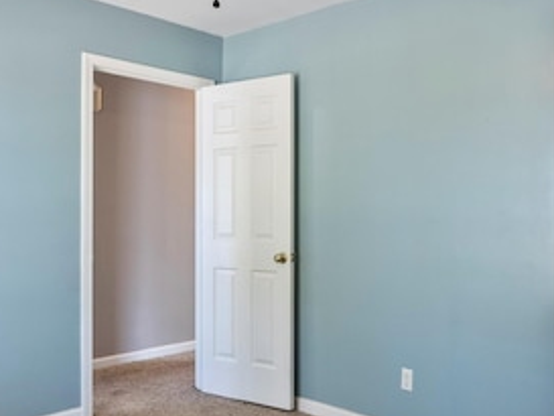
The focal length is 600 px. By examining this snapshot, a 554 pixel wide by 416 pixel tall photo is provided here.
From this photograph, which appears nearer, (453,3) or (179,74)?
(453,3)

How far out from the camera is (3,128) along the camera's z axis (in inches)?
134

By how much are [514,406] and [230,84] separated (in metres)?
2.62

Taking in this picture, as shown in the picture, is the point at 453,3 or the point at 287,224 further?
the point at 287,224

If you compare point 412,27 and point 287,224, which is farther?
point 287,224

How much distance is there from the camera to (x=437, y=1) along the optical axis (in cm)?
298

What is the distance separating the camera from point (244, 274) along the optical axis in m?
3.89

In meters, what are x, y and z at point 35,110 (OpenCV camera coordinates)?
(-1.28, -0.53, 3.52)

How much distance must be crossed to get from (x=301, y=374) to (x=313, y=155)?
134 centimetres

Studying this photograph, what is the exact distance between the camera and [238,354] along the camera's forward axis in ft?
12.8

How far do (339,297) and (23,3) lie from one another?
2.34 m

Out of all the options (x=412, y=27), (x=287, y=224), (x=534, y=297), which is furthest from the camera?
(x=287, y=224)

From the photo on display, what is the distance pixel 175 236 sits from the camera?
541 centimetres

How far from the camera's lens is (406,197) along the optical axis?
3109 mm

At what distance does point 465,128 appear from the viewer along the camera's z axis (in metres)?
2.84

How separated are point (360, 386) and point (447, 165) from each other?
135cm

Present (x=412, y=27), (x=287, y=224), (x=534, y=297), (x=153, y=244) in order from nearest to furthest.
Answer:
(x=534, y=297) < (x=412, y=27) < (x=287, y=224) < (x=153, y=244)

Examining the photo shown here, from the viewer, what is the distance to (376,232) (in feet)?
10.7

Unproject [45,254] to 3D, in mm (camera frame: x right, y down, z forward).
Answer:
(-1237, 262, 3537)

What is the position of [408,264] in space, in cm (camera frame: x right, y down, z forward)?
(71, 30, 309)

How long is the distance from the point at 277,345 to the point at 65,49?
2.09 metres

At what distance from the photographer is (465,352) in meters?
2.82

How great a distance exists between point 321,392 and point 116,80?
3.03 metres
